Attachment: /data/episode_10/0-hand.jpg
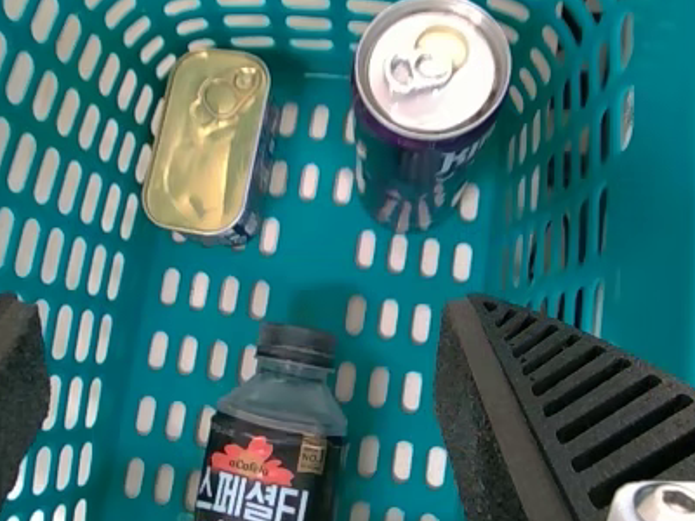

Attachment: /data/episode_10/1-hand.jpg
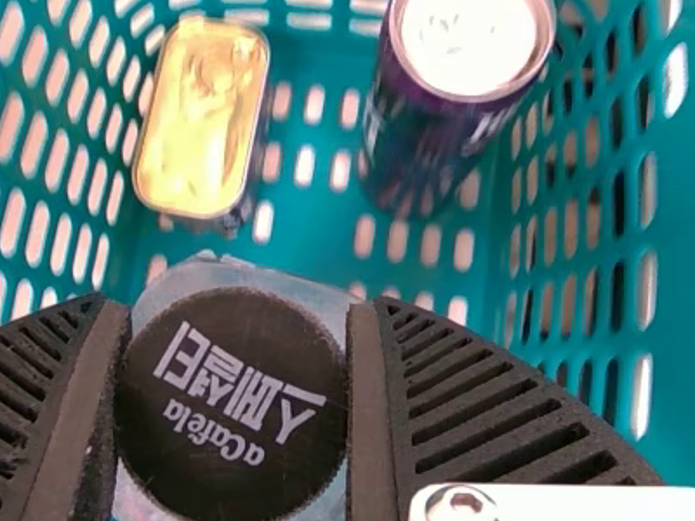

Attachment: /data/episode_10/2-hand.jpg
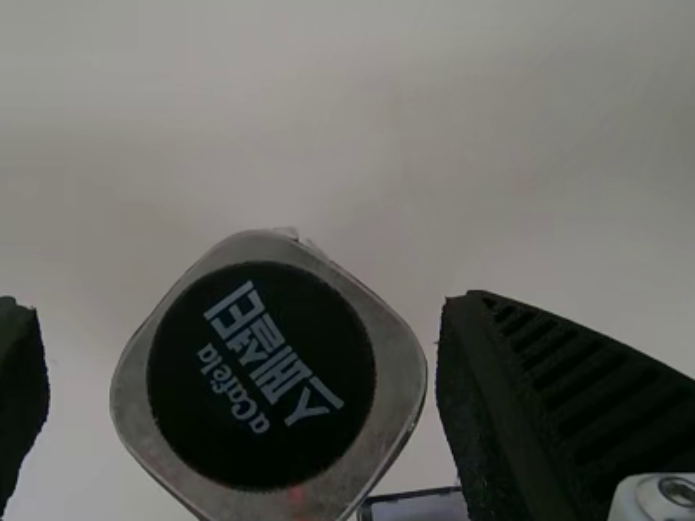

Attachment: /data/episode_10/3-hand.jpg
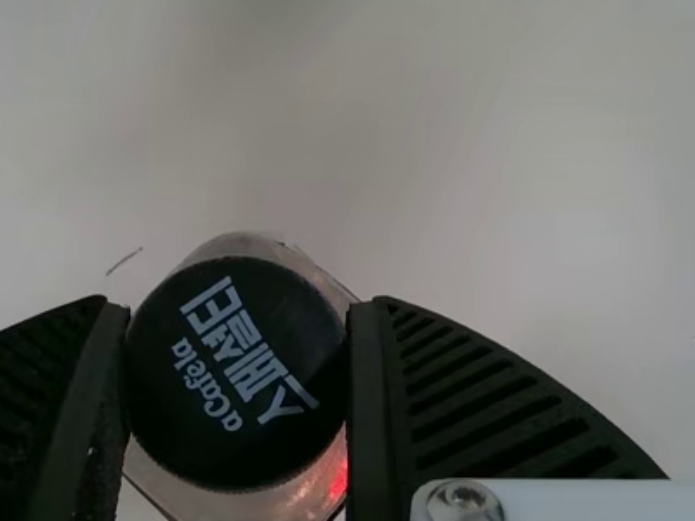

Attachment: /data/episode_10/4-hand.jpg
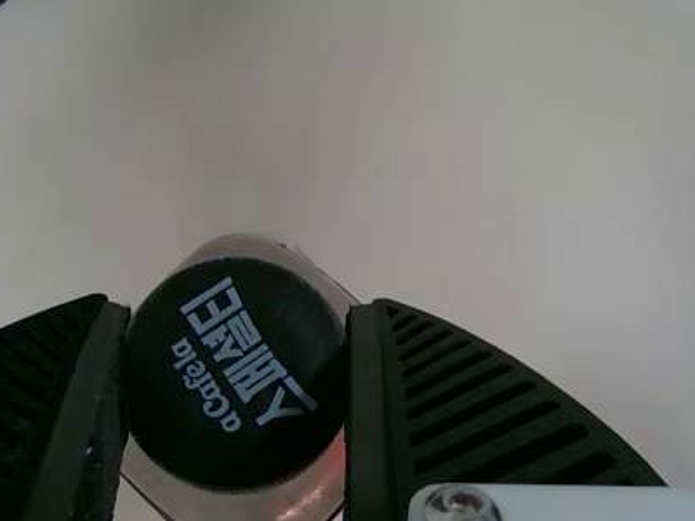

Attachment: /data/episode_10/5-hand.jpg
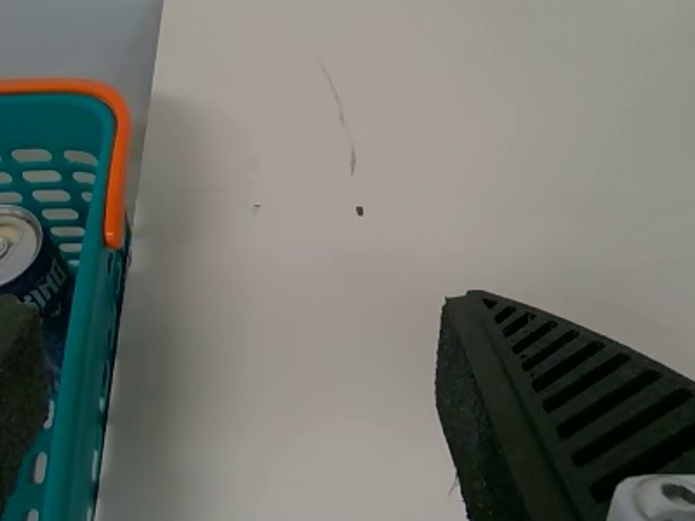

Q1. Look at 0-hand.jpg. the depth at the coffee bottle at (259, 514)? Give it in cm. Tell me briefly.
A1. That's 30.2 centimeters.

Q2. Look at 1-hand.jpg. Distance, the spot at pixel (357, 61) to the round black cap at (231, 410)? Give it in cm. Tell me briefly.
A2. The distance is about 32.0 centimeters.

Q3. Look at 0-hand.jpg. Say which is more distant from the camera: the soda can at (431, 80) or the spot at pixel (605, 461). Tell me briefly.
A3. The soda can at (431, 80) is the more distant one.

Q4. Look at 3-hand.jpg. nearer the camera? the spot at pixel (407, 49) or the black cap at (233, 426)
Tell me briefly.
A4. I'd say the black cap at (233, 426).

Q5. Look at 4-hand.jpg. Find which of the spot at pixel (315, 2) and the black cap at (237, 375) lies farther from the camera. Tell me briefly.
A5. I think the spot at pixel (315, 2).

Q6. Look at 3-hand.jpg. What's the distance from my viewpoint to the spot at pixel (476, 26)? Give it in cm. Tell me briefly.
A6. That's 39.6 centimeters.

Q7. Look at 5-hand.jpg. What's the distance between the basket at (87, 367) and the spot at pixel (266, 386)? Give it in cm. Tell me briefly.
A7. 9.3 centimeters

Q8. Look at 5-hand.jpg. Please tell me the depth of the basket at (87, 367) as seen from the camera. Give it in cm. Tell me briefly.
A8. Its depth is about 26.9 centimeters.

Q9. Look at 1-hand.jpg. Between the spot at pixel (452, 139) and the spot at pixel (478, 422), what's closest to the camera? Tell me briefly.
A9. the spot at pixel (478, 422)

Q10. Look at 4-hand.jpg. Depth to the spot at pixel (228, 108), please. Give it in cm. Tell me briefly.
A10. It's 36.2 centimeters away.

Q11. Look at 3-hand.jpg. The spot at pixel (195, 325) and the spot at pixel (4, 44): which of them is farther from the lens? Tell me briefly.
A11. The spot at pixel (4, 44), by depth.

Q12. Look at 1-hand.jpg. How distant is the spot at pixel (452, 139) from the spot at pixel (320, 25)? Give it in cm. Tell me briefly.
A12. Looks like 14.9 centimeters.

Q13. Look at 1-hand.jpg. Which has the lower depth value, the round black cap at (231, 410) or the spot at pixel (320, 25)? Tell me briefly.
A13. The round black cap at (231, 410), I think.

